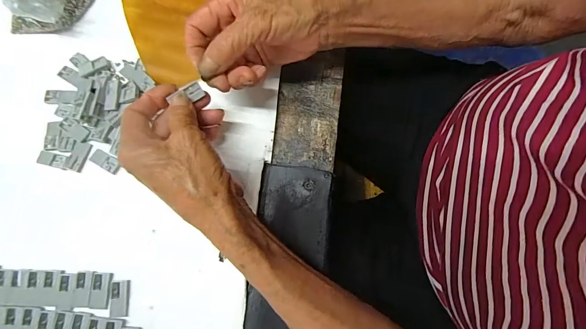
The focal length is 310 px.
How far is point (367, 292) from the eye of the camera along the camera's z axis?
1.015 ft

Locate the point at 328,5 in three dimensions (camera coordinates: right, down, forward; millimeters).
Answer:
(26, -118, 234)

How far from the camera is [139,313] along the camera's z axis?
0.827 feet

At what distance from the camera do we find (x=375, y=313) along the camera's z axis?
22.2 centimetres

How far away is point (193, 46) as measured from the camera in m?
0.24

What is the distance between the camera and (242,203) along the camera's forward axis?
0.21 meters

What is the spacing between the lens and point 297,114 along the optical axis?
29.8 cm

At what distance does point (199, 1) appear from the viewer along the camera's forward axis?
334 millimetres

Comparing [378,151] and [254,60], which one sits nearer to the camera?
[254,60]

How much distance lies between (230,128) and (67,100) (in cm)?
16.2

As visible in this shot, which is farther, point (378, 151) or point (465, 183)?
point (378, 151)

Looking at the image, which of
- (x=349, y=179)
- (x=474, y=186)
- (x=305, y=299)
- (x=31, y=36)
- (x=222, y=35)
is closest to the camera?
(x=305, y=299)

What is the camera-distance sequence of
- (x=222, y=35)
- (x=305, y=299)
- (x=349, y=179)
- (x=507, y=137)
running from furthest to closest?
(x=349, y=179) → (x=507, y=137) → (x=222, y=35) → (x=305, y=299)

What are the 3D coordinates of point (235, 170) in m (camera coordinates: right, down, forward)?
(-0.051, 0.005, 0.281)

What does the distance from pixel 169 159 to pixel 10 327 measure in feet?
0.67

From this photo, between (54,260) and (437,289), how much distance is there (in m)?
0.34

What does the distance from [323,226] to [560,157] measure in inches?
6.69

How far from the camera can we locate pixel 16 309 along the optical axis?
252mm

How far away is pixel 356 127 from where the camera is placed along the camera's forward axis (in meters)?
0.51

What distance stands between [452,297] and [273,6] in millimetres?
277

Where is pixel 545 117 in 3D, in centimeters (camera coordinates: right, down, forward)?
(18.4, -3.4, 22.9)

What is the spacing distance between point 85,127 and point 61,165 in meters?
0.04
